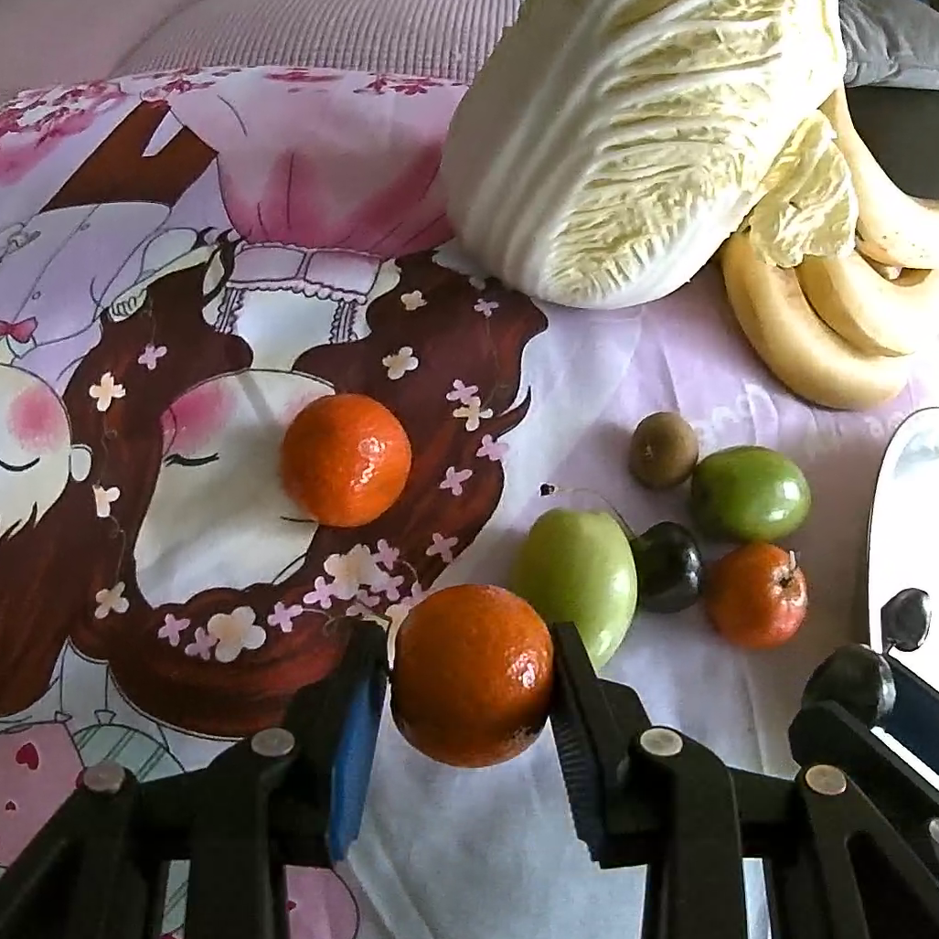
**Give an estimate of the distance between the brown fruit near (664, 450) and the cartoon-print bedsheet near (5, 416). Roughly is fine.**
About 10 inches

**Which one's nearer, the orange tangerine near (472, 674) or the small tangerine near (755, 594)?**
The orange tangerine

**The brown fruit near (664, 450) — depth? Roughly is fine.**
About 7 inches

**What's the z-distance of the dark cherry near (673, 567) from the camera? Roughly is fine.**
About 7 inches

